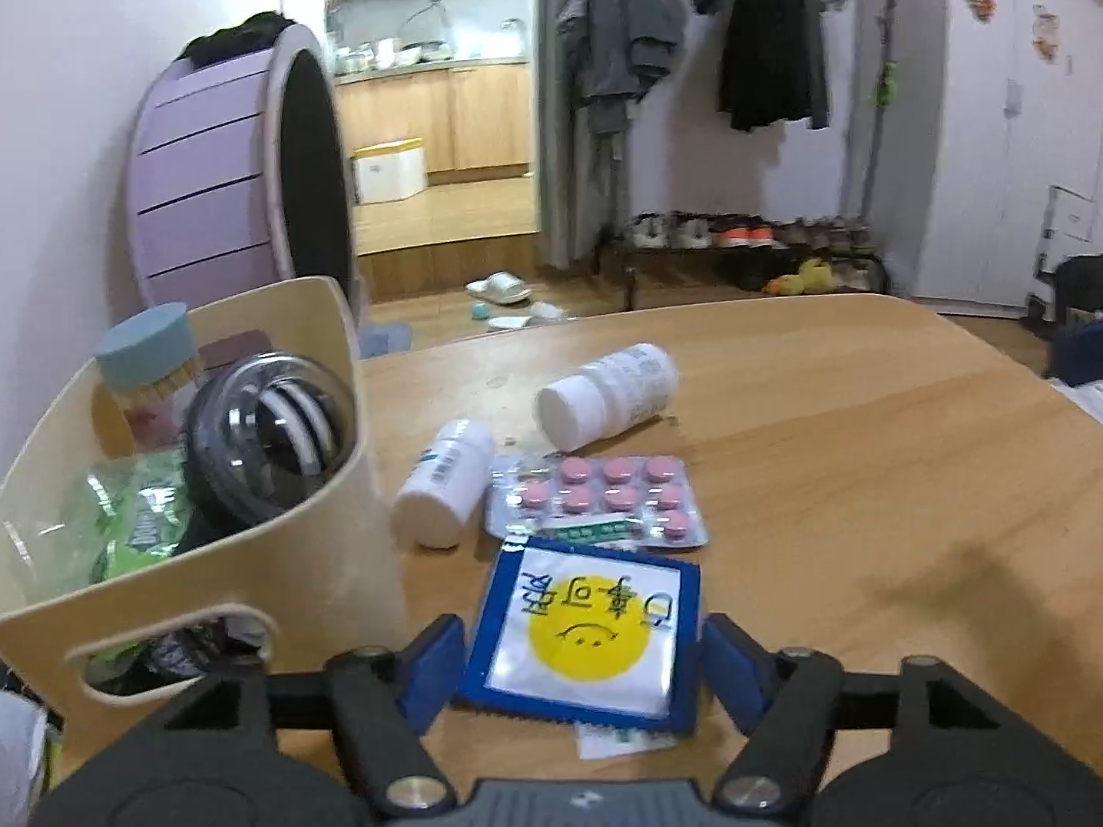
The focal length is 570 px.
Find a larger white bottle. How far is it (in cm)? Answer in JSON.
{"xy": [611, 403], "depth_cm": 22.8}
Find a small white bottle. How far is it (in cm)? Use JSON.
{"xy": [444, 493], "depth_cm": 18.5}
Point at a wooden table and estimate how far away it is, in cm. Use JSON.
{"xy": [861, 466], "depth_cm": 23.7}
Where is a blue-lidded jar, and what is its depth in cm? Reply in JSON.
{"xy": [150, 358], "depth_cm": 18.0}
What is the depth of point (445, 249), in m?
1.85
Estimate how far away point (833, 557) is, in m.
0.19
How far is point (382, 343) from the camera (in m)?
1.53
